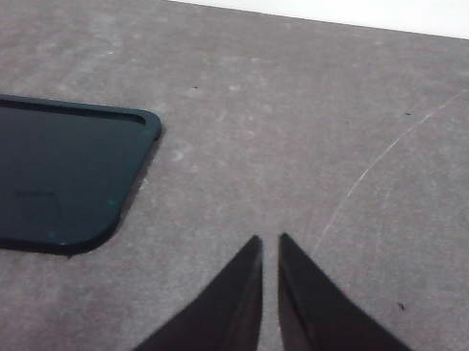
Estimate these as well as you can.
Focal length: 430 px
Q1. Whether the flat black plate seen at 40,170 is to the gripper's right. Answer yes or no.
A1. no

Q2. Distance from the jaw tips to the flat black plate seen at 40,170 along the approach axis (cm)? Round it.
A2. approx. 18 cm

